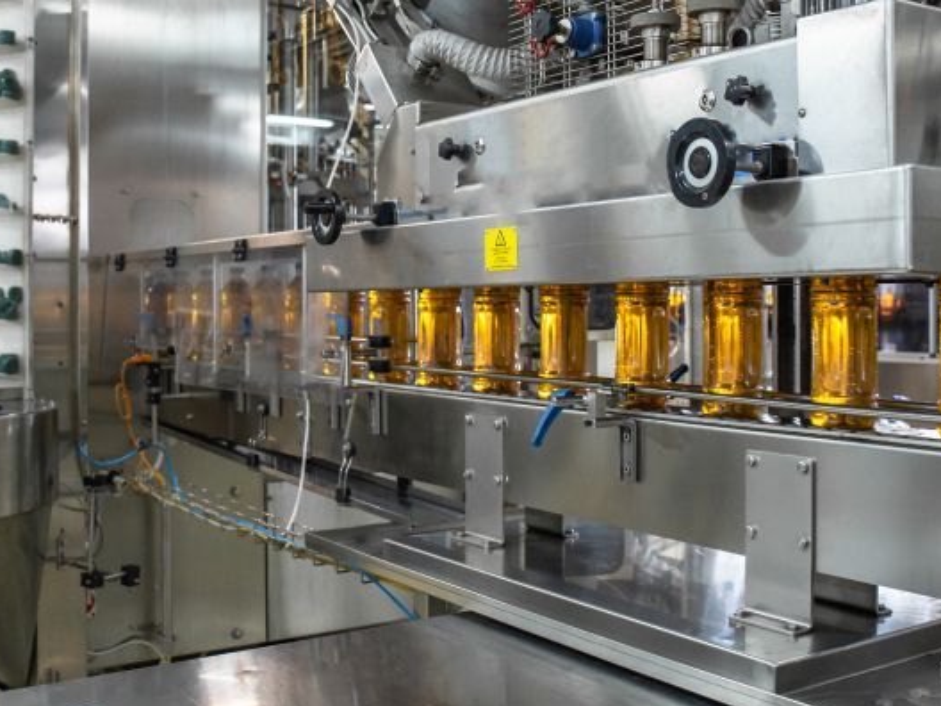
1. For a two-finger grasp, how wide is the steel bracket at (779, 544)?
8 cm
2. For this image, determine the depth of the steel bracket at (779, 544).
181 cm
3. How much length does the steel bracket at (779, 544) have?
20 cm
